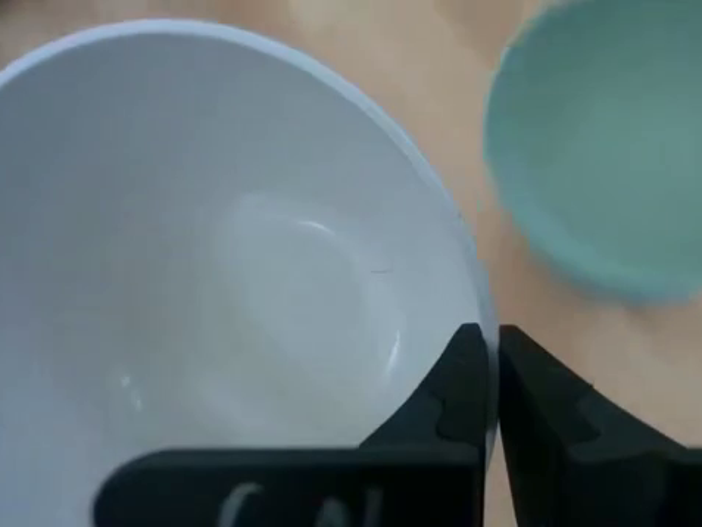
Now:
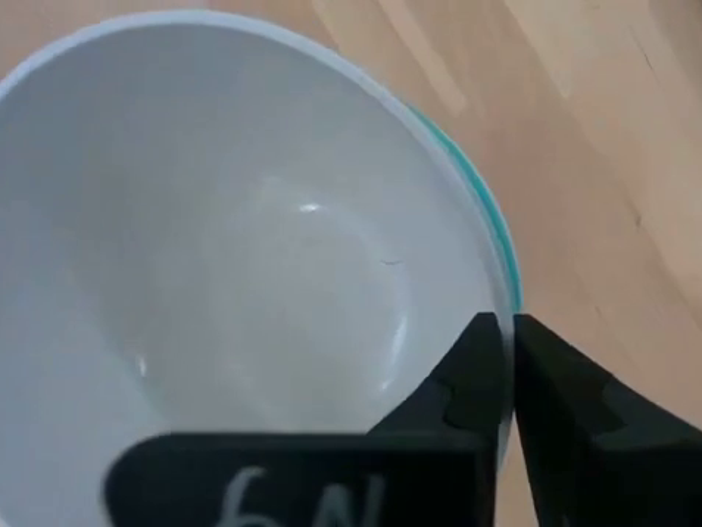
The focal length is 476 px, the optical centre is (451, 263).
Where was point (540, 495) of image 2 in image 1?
on the gripper
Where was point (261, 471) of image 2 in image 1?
on the gripper
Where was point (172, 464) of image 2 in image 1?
on the gripper
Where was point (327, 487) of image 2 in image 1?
on the gripper
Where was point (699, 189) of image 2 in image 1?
out of view
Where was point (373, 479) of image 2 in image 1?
on the gripper
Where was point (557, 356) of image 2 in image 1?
on the gripper
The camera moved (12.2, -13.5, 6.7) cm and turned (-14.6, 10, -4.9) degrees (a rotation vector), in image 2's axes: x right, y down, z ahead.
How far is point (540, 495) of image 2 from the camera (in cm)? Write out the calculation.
Same point in image 1: it moves with the camera, so can't triangulate
Estimated depth ≈ 8.0 cm
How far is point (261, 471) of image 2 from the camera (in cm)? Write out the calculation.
Same point in image 1: it moves with the camera, so can't triangulate
Estimated depth ≈ 3.4 cm
